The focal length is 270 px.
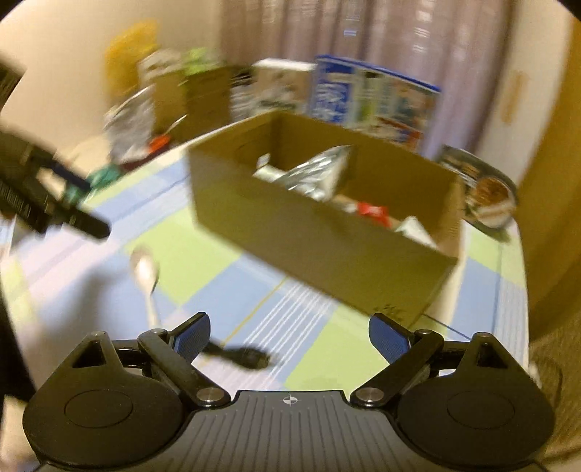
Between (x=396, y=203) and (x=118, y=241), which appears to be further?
(x=396, y=203)

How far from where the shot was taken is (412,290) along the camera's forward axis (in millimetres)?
259

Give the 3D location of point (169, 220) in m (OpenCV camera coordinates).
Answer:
(-0.176, -0.046, 0.372)

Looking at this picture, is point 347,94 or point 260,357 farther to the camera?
point 347,94

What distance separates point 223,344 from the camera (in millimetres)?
250

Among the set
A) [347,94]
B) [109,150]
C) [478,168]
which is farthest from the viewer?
[109,150]

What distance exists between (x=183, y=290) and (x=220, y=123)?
1.40m

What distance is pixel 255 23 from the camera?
1.26m

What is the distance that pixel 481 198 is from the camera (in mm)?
447

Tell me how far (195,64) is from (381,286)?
4.918ft

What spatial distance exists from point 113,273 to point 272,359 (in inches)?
8.75

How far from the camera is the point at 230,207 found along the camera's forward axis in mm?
320

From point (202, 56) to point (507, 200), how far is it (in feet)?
4.99

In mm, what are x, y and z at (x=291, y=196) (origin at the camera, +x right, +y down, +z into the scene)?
(2, -54, 264)

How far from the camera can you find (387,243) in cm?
24.1

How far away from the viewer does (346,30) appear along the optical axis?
3.530 ft

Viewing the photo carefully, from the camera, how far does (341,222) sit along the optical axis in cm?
25.2
